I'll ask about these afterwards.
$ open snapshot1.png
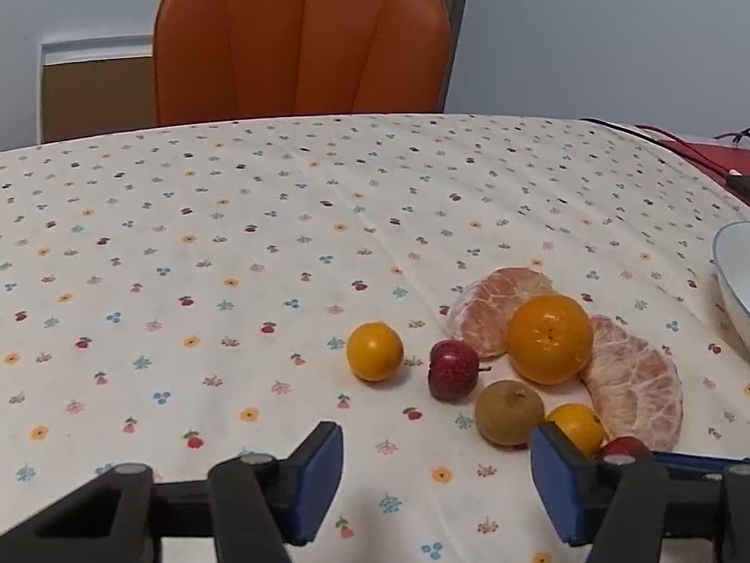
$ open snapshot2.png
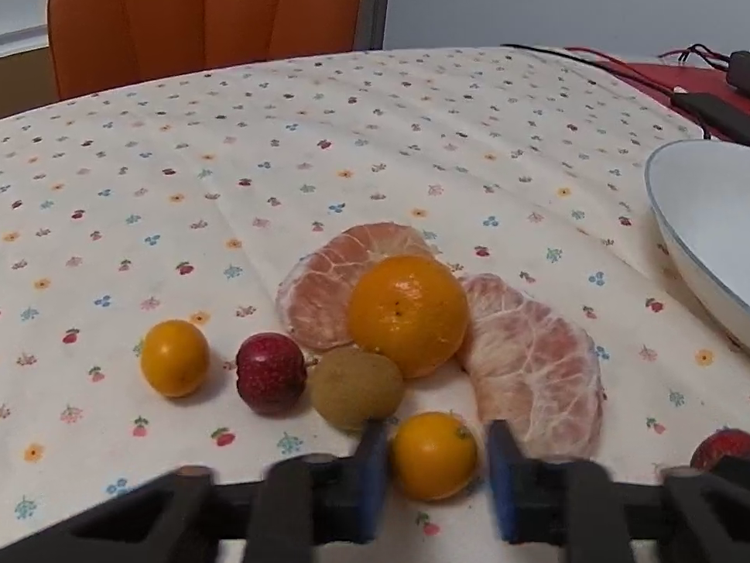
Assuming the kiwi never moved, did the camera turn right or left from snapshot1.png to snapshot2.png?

right

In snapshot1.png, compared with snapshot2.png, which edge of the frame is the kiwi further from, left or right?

left

